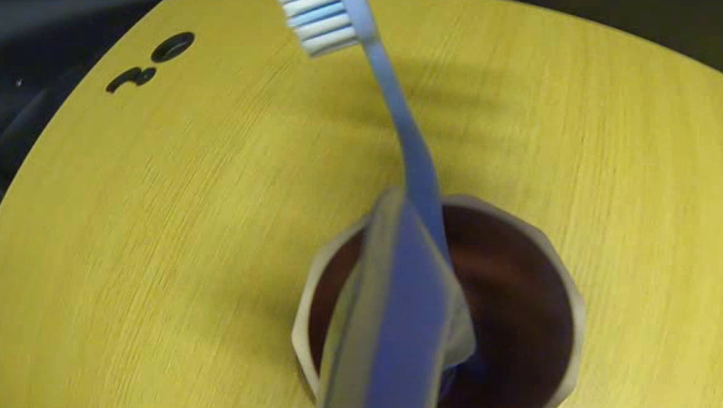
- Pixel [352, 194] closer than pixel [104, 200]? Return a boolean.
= True
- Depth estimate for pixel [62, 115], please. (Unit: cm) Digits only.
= 38.5
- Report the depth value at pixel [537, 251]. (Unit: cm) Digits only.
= 10.7
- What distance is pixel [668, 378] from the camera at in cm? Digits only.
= 16.9
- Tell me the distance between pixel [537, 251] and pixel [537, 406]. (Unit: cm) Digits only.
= 5.1
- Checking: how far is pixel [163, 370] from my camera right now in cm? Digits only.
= 22.9
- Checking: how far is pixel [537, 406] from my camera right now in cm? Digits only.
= 8.9
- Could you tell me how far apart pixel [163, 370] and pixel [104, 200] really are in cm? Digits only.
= 18.1
